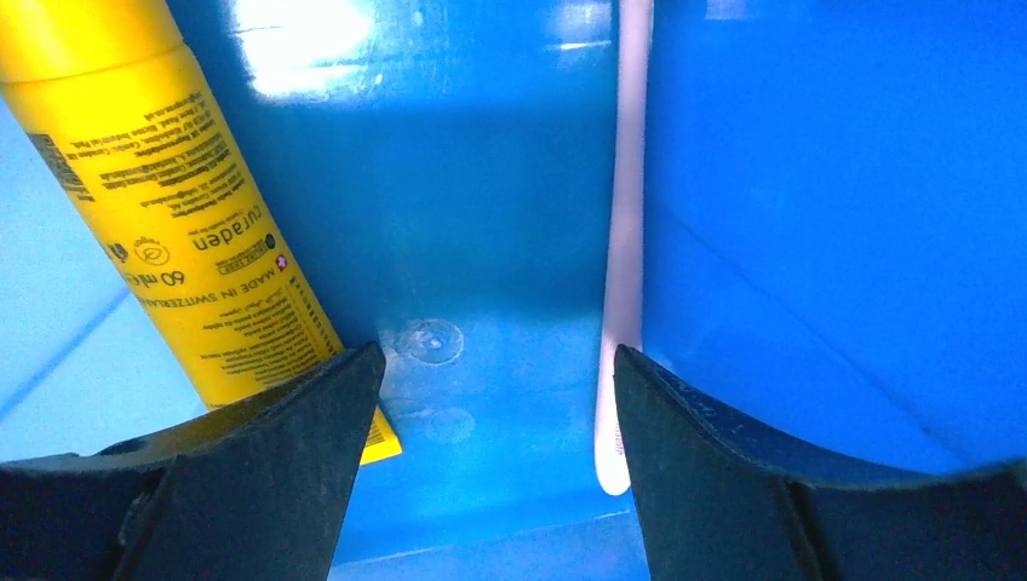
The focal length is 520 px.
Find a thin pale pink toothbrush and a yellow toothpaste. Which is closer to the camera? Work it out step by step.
Thin pale pink toothbrush: pixel (624, 242), depth ~ 14.2 cm
Yellow toothpaste: pixel (182, 206), depth ~ 10.4 cm
Depths: 10.4 < 14.2
Answer: yellow toothpaste
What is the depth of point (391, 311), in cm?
14.5
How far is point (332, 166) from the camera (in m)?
0.123
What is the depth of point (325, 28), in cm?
10.9
